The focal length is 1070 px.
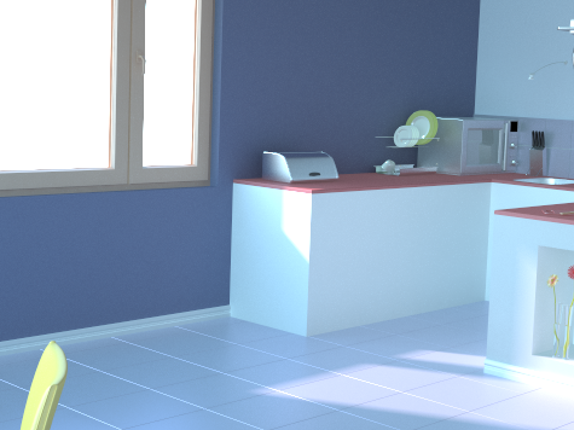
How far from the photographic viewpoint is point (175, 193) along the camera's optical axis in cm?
556

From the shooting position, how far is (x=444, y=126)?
21.8ft

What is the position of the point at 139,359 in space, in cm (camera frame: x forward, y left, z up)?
(497, 67, -66)

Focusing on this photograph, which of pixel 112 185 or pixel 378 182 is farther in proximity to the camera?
pixel 378 182

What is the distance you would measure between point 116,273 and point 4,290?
0.60 m

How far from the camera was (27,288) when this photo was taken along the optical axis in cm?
504

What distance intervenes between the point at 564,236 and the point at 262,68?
2086 mm

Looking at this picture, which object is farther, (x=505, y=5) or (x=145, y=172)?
(x=505, y=5)

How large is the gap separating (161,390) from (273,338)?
104 centimetres

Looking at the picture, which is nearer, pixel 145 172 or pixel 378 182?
pixel 145 172

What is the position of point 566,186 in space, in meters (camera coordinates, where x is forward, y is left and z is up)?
(6.11, -1.62, 0.16)

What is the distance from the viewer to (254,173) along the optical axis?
5.91 metres

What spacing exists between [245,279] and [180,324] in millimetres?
419

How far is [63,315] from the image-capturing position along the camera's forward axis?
5.19 m

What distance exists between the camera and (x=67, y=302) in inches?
204

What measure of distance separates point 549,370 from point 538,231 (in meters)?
0.61

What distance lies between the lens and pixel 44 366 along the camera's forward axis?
7.67 feet

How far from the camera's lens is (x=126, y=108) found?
534 cm

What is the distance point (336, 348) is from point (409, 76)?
7.16 feet

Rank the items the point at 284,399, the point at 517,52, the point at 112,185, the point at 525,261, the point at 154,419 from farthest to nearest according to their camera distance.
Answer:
the point at 517,52, the point at 112,185, the point at 525,261, the point at 284,399, the point at 154,419

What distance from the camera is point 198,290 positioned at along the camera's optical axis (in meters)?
5.74

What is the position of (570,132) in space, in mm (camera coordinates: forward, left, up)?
(6675, -1802, 525)

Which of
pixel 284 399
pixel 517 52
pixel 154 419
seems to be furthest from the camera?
pixel 517 52
